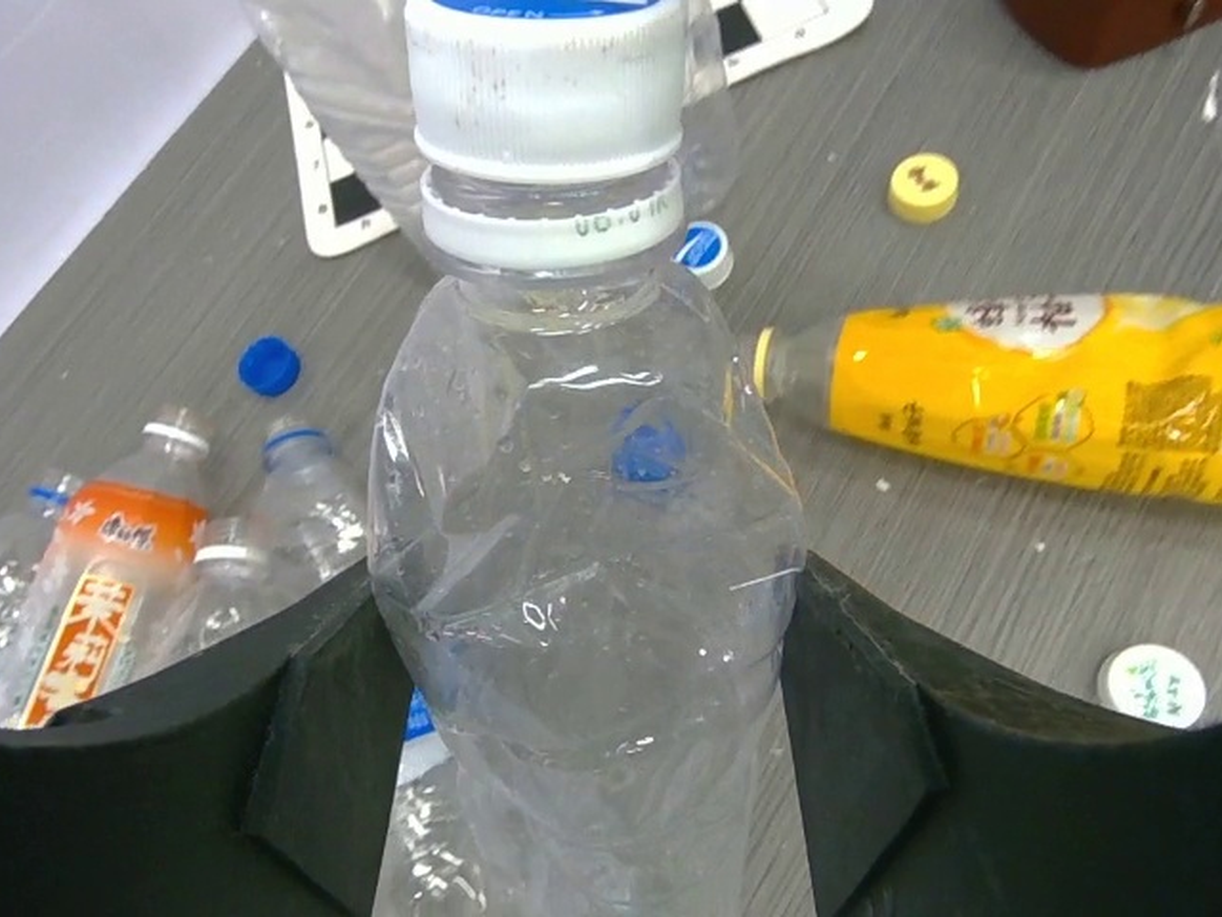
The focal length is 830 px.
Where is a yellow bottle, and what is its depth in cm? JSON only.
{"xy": [1158, 396], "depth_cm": 26.8}
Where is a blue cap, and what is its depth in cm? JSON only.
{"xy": [268, 363], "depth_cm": 43.4}
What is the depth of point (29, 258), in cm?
53.1
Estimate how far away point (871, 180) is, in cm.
39.4
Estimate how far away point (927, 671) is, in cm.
8.7
